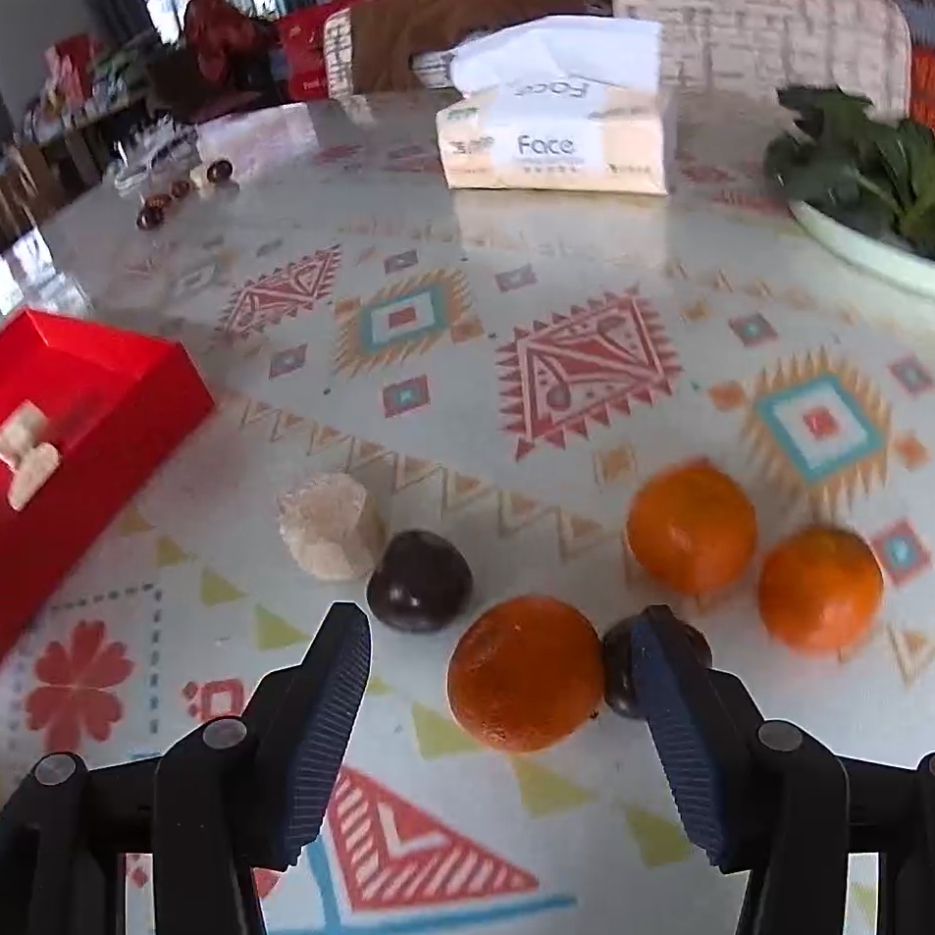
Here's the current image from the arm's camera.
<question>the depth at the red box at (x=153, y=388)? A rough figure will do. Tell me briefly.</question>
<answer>The depth of the red box at (x=153, y=388) is 21 centimetres.</answer>
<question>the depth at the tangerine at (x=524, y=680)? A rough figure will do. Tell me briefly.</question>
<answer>The depth of the tangerine at (x=524, y=680) is 12 centimetres.</answer>
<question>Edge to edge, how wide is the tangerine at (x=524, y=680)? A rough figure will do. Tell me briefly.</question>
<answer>The span of the tangerine at (x=524, y=680) from edge to edge is 3 centimetres.</answer>
